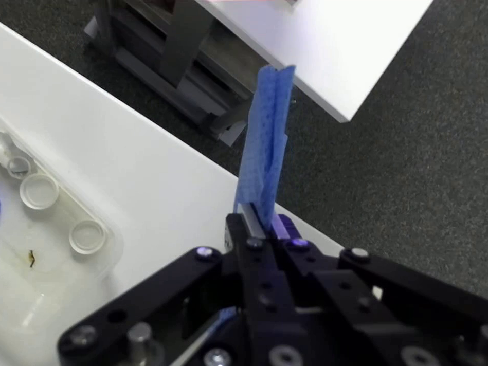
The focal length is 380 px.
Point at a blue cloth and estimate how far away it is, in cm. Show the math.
Location: (266, 138)
Edge pixels: (255, 205), (277, 71)
Apparent size = √((277 − 255)² + (205 − 71)²) = 136 px
Physical size ≈ 5.8 cm
Distance = focal length × physical size ÷ apparent size = 380 × 5.8 ÷ 136 = 16.2 cm
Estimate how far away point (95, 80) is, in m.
1.18
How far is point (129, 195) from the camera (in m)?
0.36
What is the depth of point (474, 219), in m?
1.45
